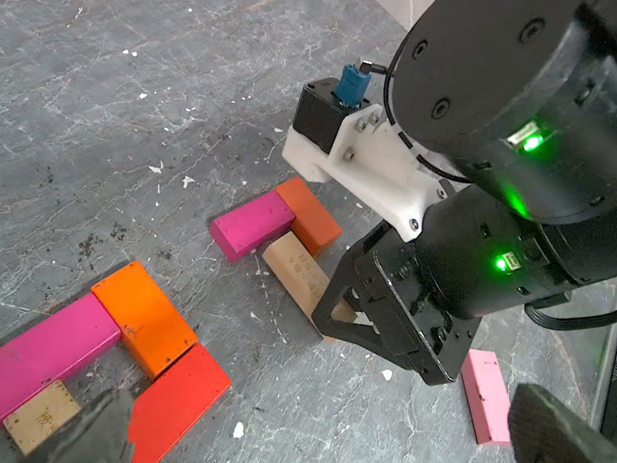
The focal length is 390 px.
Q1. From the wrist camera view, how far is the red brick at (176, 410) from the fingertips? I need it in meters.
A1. 0.137 m.

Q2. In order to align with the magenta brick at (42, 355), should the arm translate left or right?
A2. Left.

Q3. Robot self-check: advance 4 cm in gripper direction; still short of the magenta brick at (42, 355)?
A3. Yes.

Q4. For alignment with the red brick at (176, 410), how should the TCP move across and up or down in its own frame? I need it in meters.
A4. 0.074 m to the left; 0.093 m down.

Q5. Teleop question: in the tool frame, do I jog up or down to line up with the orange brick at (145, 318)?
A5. Down.

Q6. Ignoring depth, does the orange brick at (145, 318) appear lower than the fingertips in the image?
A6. No.

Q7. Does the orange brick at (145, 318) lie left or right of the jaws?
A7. Left.

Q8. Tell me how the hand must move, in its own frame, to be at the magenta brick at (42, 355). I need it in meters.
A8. 0.135 m to the left; 0.061 m down; 0.074 m forward.

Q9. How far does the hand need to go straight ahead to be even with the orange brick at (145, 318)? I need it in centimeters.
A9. 10.4 cm.

